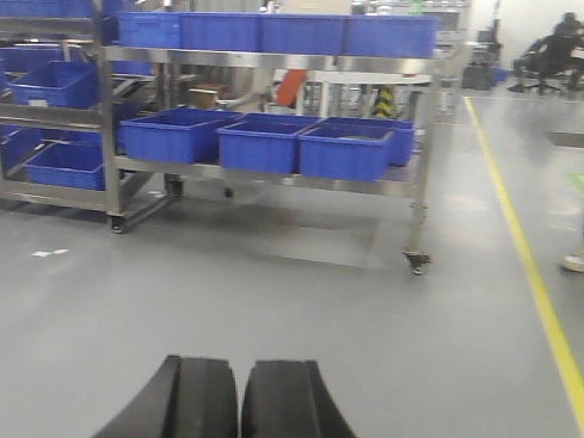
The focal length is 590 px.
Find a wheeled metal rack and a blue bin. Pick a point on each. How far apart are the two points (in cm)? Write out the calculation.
Wheeled metal rack: at (407, 182), depth ≈ 243.8 cm
Blue bin: at (380, 36), depth ≈ 230.5 cm
Difference across the image ≈ 56.7 cm
Depth difference = 243.8 − 230.5 = 13.3 cm
Total distance = √(difference across the image² + depth difference²) = √(56.7² + 13.3²) = 58.2 cm
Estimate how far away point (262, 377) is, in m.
0.102
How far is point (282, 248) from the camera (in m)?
2.756
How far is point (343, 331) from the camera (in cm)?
205.1
